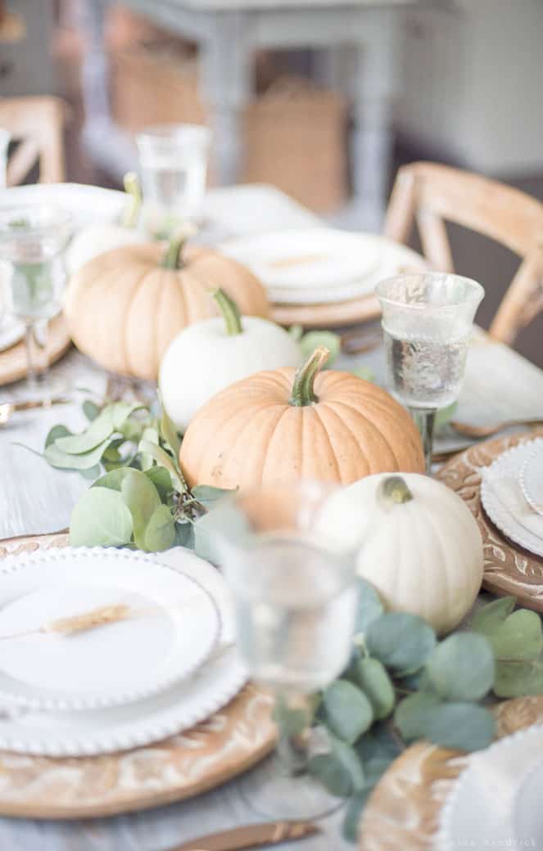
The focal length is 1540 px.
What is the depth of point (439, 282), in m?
1.21
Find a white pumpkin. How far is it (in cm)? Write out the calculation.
Position in the image: (411, 545)
Edge pixels: (353, 484), (471, 605)
Apparent size = √((471 - 353)² + (605 - 484)²) = 169 px
Physical size ≈ 11.1 cm
Distance = focal length × physical size / apparent size = 1540 × 11.1 / 169 = 101.1 cm
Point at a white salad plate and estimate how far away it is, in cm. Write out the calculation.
Position in the image: (319, 263)
Edge pixels: (220, 249), (419, 264)
Apparent size = √((419 - 220)² + (264 - 249)²) = 200 px
Physical size ≈ 22.3 cm
Distance = focal length × physical size / apparent size = 1540 × 22.3 / 200 = 171.7 cm
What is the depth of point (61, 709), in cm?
92.3
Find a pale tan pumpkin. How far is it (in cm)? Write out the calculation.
Position in the image: (299, 430)
Edge pixels: (185, 437), (413, 423)
Apparent size = √((413 - 185)² + (437 - 423)²) = 228 px
Physical size ≈ 17.0 cm
Distance = focal length × physical size / apparent size = 1540 × 17.0 / 228 = 114.8 cm
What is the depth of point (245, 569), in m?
0.86
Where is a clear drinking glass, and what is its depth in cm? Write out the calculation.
Position in the image: (288, 625)
Edge pixels: (281, 488), (296, 817)
Apparent size = √((296 - 281)² + (817 - 488)²) = 329 px
Physical size ≈ 18.8 cm
Distance = focal length × physical size / apparent size = 1540 × 18.8 / 329 = 88.0 cm
